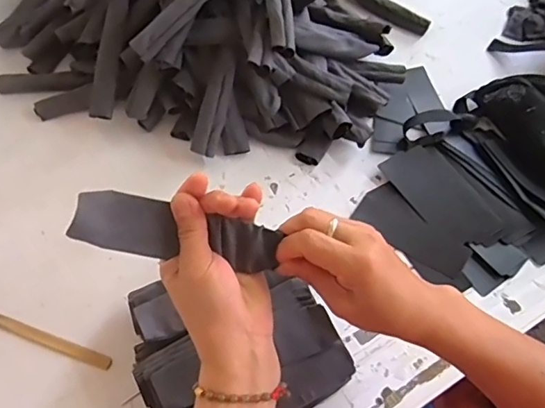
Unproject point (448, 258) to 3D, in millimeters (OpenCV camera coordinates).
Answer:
(219, 68, 647)

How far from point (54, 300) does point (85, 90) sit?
0.320 meters

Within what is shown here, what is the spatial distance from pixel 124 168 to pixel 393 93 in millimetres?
415

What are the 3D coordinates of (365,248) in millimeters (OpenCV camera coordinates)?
(65, 31, 360)

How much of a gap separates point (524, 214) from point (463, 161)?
4.14 inches

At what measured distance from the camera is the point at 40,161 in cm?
71.1

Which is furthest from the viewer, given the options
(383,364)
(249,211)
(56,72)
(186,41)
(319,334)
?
(56,72)

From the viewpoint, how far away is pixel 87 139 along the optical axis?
0.718m

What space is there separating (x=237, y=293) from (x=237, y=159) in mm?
381

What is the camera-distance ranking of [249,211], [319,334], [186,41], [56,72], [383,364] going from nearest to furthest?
[249,211] < [319,334] < [383,364] < [186,41] < [56,72]

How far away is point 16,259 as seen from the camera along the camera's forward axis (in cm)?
63.9

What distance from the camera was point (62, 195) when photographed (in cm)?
68.1

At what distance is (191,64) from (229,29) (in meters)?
0.071

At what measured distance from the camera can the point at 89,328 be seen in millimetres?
597

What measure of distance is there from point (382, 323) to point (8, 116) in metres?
0.647

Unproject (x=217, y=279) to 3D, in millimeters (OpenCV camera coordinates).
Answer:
(-38, 53, 359)

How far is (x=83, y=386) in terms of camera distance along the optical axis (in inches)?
21.93

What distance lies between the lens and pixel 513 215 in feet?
2.176

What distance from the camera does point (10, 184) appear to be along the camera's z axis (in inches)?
27.42

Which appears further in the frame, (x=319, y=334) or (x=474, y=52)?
(x=474, y=52)

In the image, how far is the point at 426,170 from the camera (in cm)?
70.6

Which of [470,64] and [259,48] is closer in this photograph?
[259,48]

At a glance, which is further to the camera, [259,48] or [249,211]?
[259,48]
